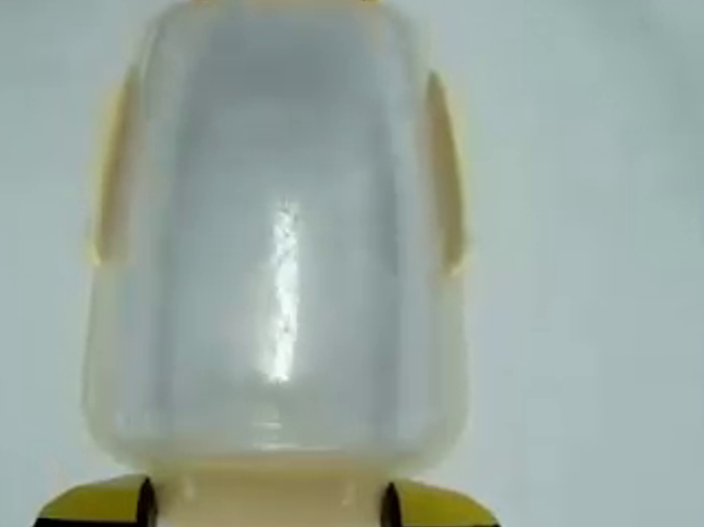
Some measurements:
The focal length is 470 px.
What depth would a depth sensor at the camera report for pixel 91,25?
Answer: 23.8 cm
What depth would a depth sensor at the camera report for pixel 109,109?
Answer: 22.2 cm
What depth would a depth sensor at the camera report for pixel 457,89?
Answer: 26.1 cm
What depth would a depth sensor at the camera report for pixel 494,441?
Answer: 20.7 cm
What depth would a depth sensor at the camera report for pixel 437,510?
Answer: 9.0 cm
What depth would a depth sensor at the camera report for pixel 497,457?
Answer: 20.5 cm
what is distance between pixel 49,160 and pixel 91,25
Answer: 10.3 cm
